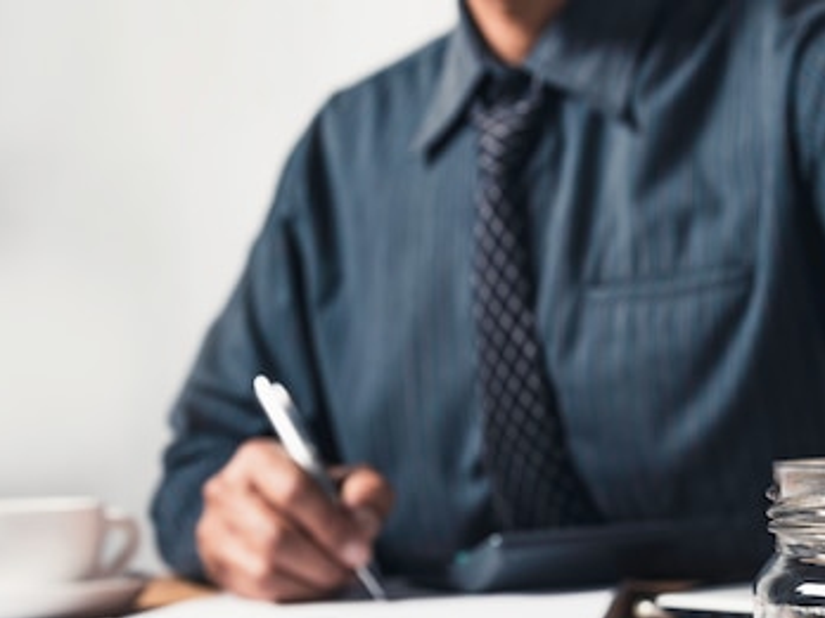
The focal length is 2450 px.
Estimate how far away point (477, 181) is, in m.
1.313
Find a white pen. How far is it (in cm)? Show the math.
Pixel: (304, 453)
Endpoints: (259, 375), (385, 600)
Size in the image = sqrt((385 - 259)^2 + (600 - 375)^2) = 258 px
Actual size ≈ 10.9 cm
Depth = focal length * actual size / size in the image = 2450 * 10.9 / 258 = 103.5 cm
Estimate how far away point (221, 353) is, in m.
1.383
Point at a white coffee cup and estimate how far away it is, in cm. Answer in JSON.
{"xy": [17, 541], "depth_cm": 102.7}
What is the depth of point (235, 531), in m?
1.080
